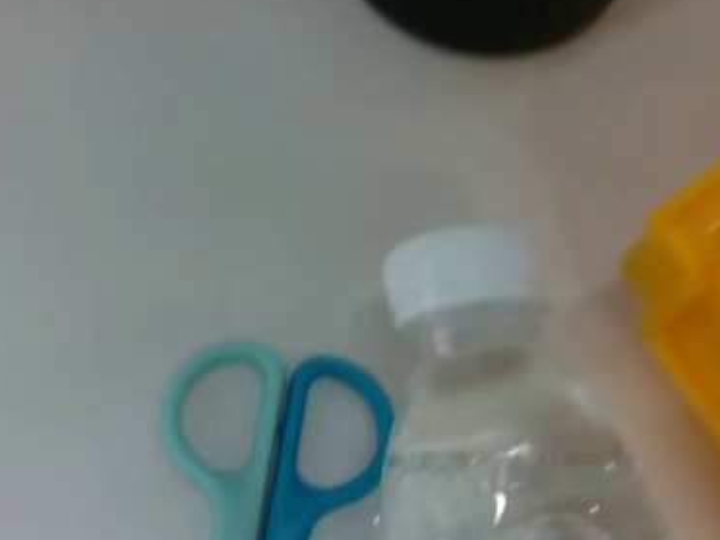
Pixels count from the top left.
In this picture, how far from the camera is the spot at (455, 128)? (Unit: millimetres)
Somewhere near 295 mm.

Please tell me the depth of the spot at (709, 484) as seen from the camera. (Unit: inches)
Maybe 10.8 in.

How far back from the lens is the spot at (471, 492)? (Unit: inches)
It's about 9.0 in away.

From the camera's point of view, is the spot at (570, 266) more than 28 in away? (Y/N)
N

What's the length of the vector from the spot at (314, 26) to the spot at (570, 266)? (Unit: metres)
That's roughly 0.088 m.

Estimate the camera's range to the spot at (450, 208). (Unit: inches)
Roughly 11.3 in from the viewpoint.

